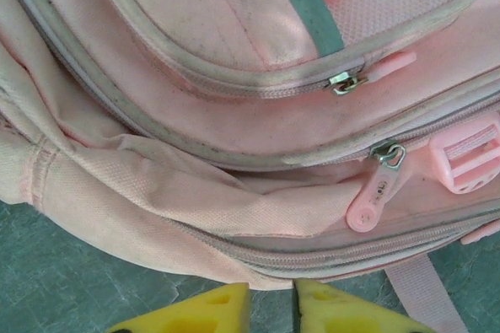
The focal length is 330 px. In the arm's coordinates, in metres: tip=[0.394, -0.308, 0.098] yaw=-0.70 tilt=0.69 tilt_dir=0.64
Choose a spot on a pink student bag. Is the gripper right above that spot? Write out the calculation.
Pink student bag: at (267, 129)
Where the gripper would land: (251, 282)
Error right in the picture ~ 0.003 m
Error up in the picture ~ 0.056 m
Picture right, in the arm's axes = (cos(yaw), sin(yaw)) = (cos(-0.70), sin(-0.70)) = (0.765, -0.644)
Picture up, in the arm's axes = (-sin(yaw), cos(yaw)) = (0.644, 0.765)
Move = error right * picture right + error up * picture up = 0.003 * (0.765, -0.644) + 0.056 * (0.644, 0.765) = (0.038, 0.041) m
Target = tip + move = (0.394, -0.308) + (0.038, 0.041) = (0.432, -0.267) m
Length of the move = sqrt(0.038**2 + 0.041**2) = 0.056 m
Lined up (within 0.02 m)? 0.056 >= 0.02, so no
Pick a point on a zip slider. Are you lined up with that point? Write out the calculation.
Zip slider: at (363, 215)
Where the gripper would land: (251, 282)
Error right in the picture ~ 0.046 m
Error up in the picture ~ 0.027 m
Picture right, in the arm's axes = (cos(yaw), sin(yaw)) = (cos(-0.70), sin(-0.70)) = (0.765, -0.644)
Picture up, in the arm's axes = (-sin(yaw), cos(yaw)) = (0.644, 0.765)
Move = error right * picture right + error up * picture up = 0.046 * (0.765, -0.644) + 0.027 * (0.644, 0.765) = (0.053, -0.009) m
Target = tip + move = (0.394, -0.308) + (0.053, -0.009) = (0.447, -0.317) m
Length of the move = sqrt(0.053**2 + (-0.009)**2) = 0.054 m
Lined up (within 0.02 m)? 0.054 >= 0.02, so no
